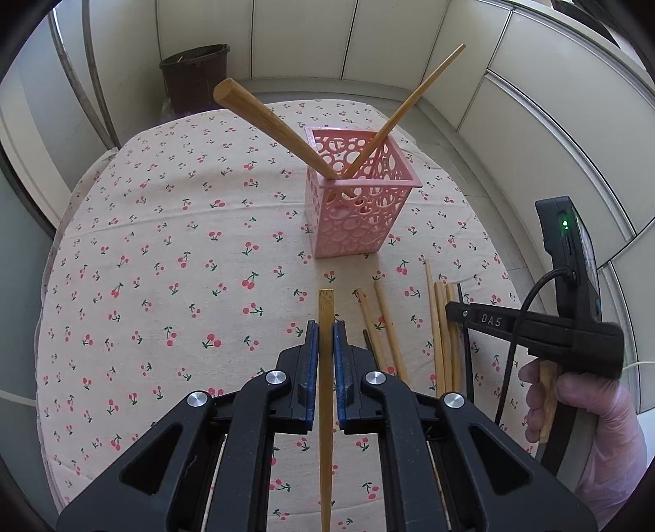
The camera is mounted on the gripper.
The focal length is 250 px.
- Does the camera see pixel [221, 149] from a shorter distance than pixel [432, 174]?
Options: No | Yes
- Yes
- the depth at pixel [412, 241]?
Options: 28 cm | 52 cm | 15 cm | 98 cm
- 28 cm
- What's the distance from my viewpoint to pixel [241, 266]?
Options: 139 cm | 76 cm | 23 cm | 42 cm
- 23 cm
